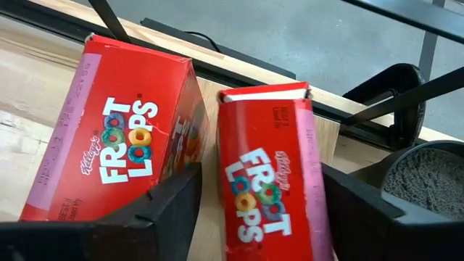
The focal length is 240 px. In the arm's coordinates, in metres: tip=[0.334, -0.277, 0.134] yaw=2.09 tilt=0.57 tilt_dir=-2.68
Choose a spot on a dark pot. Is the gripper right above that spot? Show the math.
Dark pot: at (428, 174)
Spot straight below the gripper: (259, 170)
Error right in the picture ≈ 0.136 m
Error up in the picture ≈ 0.000 m
Picture right, in the arm's axes = (cos(yaw), sin(yaw)) = (cos(2.09), sin(2.09)) = (-0.496, 0.868)
Picture up, in the arm's axes = (-sin(yaw), cos(yaw)) = (-0.868, -0.496)
Move = error right · picture right + error up · picture up = 0.136 · (-0.496, 0.868) + 0.000 · (-0.868, -0.496) = (-0.067, 0.118) m
Goal = tip + move = (0.334, -0.277) + (-0.067, 0.118) = (0.267, -0.159) m
Length of the move = √((-0.067)² + 0.118²) = 0.136 m
Lined up (within 0.02 m)? 0.136 ≥ 0.02, so no
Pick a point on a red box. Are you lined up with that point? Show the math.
Red box: at (264, 109)
Spot straight below the gripper: (259, 170)
Error right in the picture ≈ -0.001 m
Error up in the picture ≈ 0.020 m
Picture right, in the arm's axes = (cos(yaw), sin(yaw)) = (cos(2.09), sin(2.09)) = (-0.496, 0.868)
Picture up, in the arm's axes = (-sin(yaw), cos(yaw)) = (-0.868, -0.496)
Move = error right · picture right + error up · picture up = -0.001 · (-0.496, 0.868) + 0.020 · (-0.868, -0.496) = (-0.017, -0.011) m
Goal = tip + move = (0.334, -0.277) + (-0.017, -0.011) = (0.317, -0.288) m
Length of the move = √((-0.017)² + (-0.011)²) = 0.02025 m
Lined up (within 0.02 m)? 0.02025 ≥ 0.02, so no
